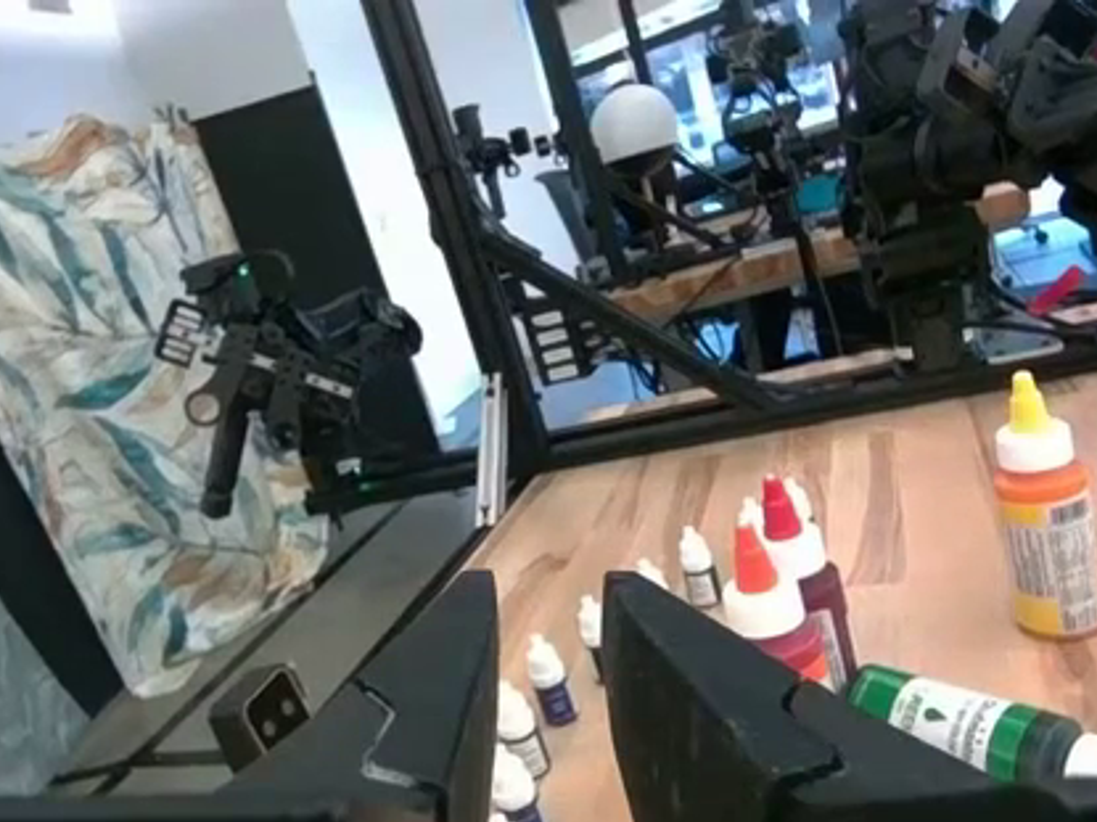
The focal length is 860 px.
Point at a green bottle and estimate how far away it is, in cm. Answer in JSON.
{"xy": [1019, 741], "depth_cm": 28.8}
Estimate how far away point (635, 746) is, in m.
0.09
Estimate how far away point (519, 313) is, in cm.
82.2
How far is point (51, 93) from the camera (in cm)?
296.3
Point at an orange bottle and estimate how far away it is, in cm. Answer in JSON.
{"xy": [1042, 479], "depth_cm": 35.5}
